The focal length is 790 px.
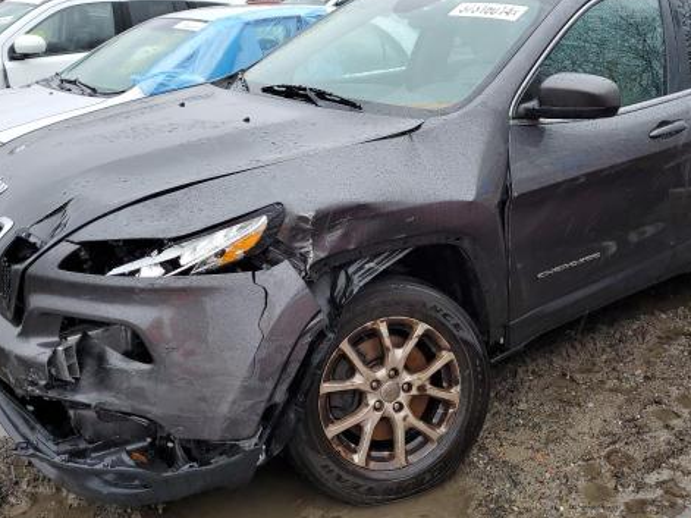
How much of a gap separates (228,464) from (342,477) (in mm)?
463

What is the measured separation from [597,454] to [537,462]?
25 centimetres

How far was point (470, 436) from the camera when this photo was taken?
2770 mm

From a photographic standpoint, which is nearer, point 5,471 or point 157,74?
point 5,471

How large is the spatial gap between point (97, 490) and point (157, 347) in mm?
440

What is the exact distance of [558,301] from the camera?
3088 mm

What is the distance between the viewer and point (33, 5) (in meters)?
7.73

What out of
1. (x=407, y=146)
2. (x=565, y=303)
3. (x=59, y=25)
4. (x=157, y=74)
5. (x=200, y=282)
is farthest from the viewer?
(x=59, y=25)

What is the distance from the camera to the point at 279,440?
2.36 metres

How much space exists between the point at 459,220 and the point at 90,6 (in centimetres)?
615

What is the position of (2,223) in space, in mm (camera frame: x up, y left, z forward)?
(107, 1040, 2456)

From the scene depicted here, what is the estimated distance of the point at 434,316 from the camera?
2610mm

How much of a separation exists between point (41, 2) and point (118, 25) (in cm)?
70

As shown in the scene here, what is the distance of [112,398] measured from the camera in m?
2.16

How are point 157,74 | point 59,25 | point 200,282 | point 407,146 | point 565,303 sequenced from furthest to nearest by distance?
point 59,25
point 157,74
point 565,303
point 407,146
point 200,282

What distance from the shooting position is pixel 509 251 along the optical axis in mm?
2800

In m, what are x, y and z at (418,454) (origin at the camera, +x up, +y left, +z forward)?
(-0.67, -0.25, 2.71)

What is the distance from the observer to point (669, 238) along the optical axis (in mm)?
3490

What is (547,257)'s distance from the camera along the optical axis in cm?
295

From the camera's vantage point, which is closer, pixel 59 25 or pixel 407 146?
pixel 407 146

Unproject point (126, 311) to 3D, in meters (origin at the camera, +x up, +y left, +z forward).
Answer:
(-0.14, 0.58, 2.14)

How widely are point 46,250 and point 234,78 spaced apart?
1.70 metres

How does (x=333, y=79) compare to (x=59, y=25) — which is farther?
(x=59, y=25)
